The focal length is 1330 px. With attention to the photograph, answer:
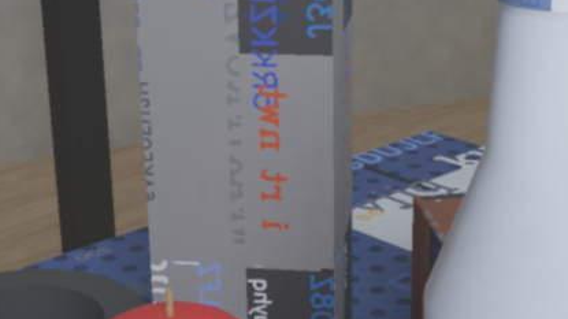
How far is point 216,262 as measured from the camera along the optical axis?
21.75 inches

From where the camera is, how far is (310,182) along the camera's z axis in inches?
21.03

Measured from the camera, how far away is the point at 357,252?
2.296 feet

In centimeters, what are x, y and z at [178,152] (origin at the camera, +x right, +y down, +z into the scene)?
(-4.2, -0.3, 53.9)

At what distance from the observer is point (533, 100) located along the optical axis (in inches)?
11.81

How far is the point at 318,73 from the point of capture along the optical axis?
20.40 inches

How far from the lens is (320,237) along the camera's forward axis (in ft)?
1.776

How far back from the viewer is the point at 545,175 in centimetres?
30.3

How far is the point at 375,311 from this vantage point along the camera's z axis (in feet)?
2.081

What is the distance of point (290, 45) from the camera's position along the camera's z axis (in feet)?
1.693
